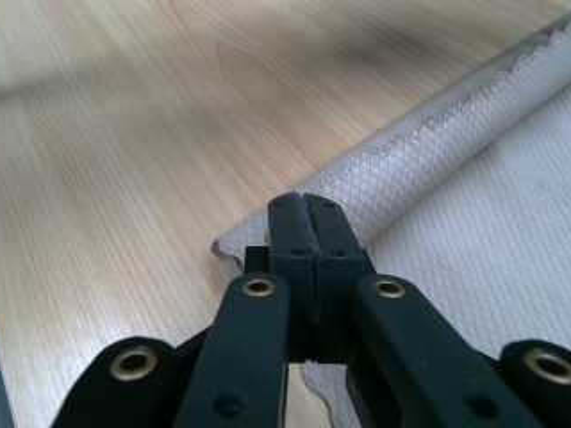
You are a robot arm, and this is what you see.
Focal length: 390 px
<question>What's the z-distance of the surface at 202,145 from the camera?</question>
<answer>17 cm.</answer>
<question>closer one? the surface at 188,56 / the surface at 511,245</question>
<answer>The surface at 511,245.</answer>
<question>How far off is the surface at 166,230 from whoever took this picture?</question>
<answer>15 cm.</answer>
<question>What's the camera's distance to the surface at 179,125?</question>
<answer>18 cm.</answer>
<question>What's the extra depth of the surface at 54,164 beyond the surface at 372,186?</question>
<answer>4 cm.</answer>
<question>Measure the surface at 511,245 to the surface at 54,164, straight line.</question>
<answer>19 cm.</answer>
